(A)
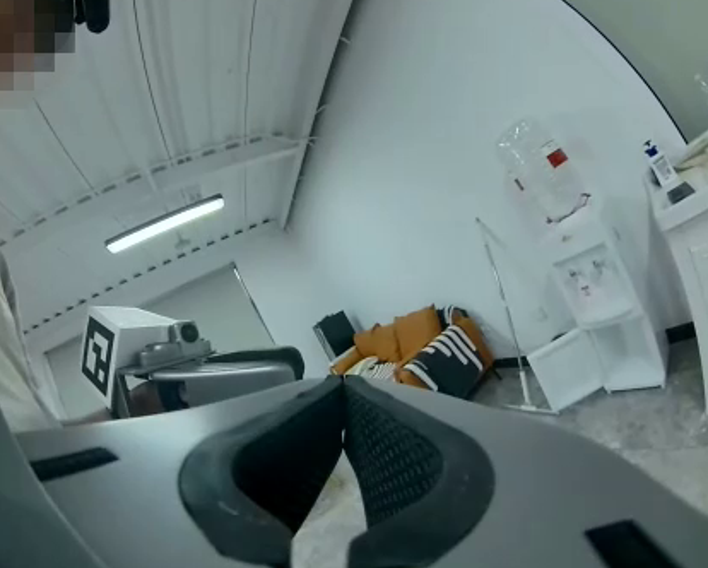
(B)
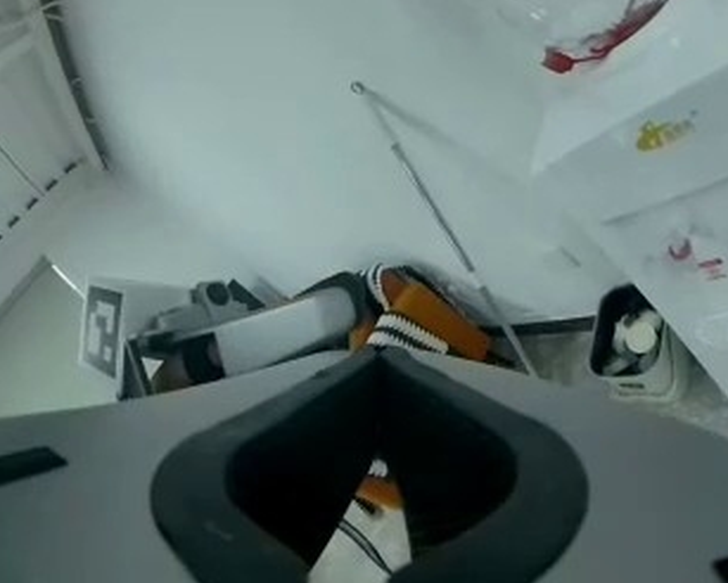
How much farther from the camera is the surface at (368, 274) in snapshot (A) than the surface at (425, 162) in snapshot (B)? 1.96 metres
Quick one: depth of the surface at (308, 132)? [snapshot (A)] 2.26 metres
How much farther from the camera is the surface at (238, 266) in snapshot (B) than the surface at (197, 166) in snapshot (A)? 1.06 metres
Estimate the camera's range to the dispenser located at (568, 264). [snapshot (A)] 0.90 metres
